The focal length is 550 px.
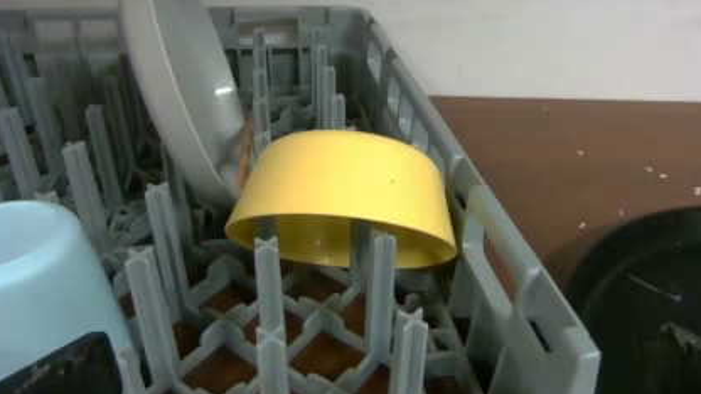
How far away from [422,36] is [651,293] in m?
0.364

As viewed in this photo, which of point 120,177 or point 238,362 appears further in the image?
point 120,177

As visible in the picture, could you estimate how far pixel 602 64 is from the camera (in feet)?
1.997

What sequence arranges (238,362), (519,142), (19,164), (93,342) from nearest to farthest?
1. (93,342)
2. (238,362)
3. (19,164)
4. (519,142)

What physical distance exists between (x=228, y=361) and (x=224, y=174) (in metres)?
0.111

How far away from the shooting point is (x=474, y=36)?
1.949ft

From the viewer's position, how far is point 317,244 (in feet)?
1.151

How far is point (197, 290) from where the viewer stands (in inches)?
13.16

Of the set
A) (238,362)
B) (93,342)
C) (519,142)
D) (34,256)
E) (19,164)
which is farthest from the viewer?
(519,142)

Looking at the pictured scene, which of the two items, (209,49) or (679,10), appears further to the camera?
(679,10)

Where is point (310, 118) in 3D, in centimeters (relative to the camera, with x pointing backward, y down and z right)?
(-52.3, -7.5, -3.7)

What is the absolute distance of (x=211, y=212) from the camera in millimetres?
396

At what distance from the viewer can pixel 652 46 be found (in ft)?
1.954

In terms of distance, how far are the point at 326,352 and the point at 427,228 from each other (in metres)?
0.102

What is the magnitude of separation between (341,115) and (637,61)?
0.393 meters

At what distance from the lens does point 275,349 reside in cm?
21.3

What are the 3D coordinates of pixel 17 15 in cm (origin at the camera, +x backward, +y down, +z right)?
(-51.9, -16.9, -30.9)

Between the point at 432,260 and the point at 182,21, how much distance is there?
0.864ft

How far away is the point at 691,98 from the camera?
63.0cm

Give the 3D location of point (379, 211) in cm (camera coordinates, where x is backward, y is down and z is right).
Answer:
(-24.4, 0.6, 1.3)

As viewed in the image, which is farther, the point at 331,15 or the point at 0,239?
the point at 331,15

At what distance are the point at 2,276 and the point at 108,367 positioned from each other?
0.136 metres

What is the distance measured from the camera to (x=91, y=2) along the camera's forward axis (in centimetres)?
58.0
